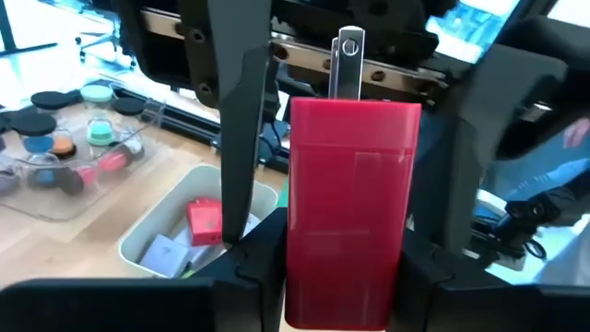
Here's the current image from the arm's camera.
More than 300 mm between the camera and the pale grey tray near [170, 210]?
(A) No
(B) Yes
B
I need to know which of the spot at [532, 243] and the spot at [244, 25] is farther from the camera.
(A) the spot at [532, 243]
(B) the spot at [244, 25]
A
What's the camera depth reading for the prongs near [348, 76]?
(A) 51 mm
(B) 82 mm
B
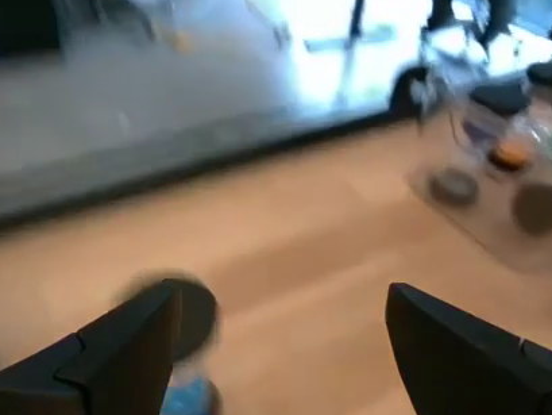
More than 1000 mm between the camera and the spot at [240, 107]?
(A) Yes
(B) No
A
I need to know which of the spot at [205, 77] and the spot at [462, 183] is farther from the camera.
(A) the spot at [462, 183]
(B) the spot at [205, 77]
B
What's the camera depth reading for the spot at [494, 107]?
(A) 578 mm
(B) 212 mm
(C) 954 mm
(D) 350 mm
D
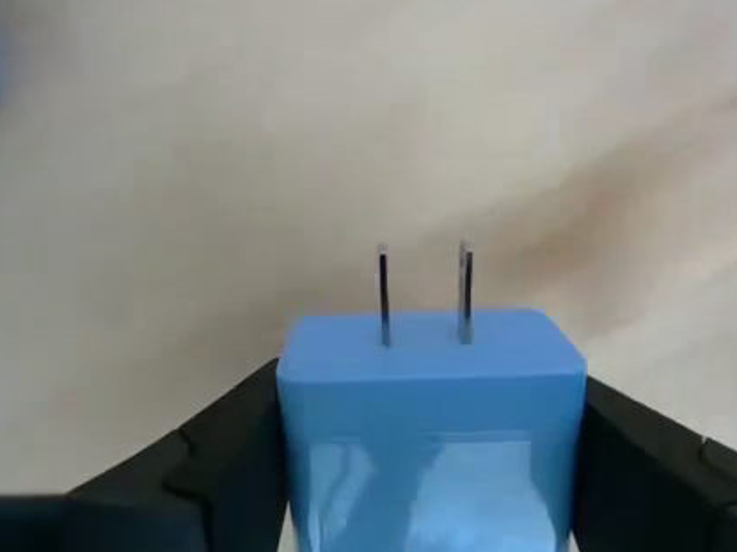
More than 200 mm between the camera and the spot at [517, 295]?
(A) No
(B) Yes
A
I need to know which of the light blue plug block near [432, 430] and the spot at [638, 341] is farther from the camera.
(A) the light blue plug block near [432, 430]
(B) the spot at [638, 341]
B
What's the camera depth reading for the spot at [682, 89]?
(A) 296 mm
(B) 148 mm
B
